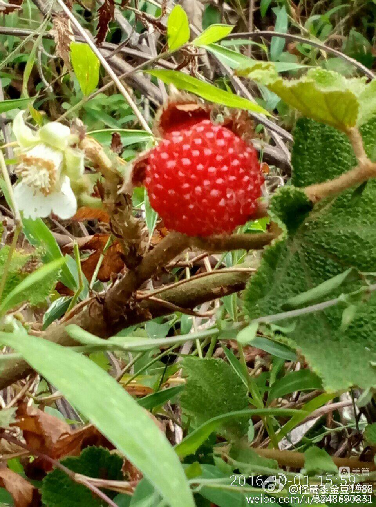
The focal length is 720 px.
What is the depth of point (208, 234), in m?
0.117
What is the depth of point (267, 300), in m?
0.119
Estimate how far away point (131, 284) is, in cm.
13.4
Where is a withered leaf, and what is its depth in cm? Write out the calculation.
Location: (54, 435)
Edge pixels: (13, 424), (111, 448)
Size in pixels = √((111 − 13)² + (448 − 424)²) = 101 px
Physical size ≈ 2.2 cm
Distance = focal length × physical size ÷ size in pixels = 720 × 2.2 ÷ 101 = 15.7 cm
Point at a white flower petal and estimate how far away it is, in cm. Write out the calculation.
Location: (46, 201)
Edge pixels: (15, 200), (76, 203)
Size in pixels = √((76 − 15)² + (203 − 200)²) = 61 px
Physical size ≈ 1.1 cm
Distance = focal length × physical size ÷ size in pixels = 720 × 1.1 ÷ 61 = 13.0 cm
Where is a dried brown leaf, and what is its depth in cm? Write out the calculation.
Location: (63, 37)
Edge pixels: (59, 12), (67, 68)
Size in pixels = √((67 − 59)² + (68 − 12)²) = 57 px
Physical size ≈ 1.8 cm
Distance = focal length × physical size ÷ size in pixels = 720 × 1.8 ÷ 57 = 22.7 cm
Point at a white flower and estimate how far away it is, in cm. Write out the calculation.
Location: (46, 170)
Edge pixels: (42, 126), (48, 214)
Size in pixels = √((48 − 42)² + (214 − 126)²) = 88 px
Physical size ≈ 1.5 cm
Distance = focal length × physical size ÷ size in pixels = 720 × 1.5 ÷ 88 = 12.3 cm
